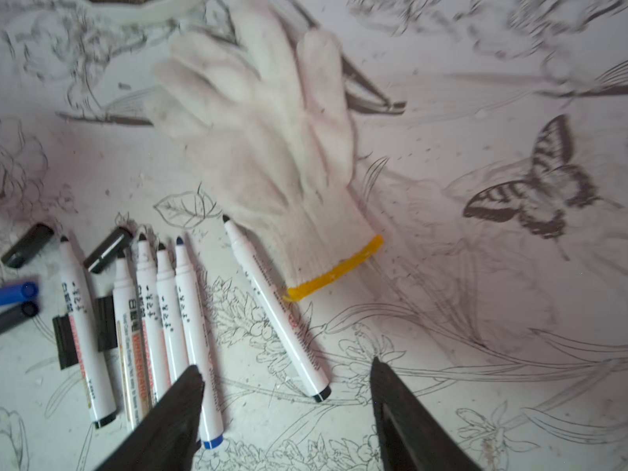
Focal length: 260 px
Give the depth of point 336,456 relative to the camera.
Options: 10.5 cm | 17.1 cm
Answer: 17.1 cm
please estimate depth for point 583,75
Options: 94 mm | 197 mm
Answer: 197 mm
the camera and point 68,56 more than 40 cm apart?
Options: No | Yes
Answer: No
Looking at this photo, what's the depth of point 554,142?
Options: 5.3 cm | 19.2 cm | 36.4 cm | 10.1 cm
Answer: 19.2 cm
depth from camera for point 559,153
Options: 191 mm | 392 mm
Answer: 191 mm
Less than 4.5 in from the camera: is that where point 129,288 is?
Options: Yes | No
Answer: No
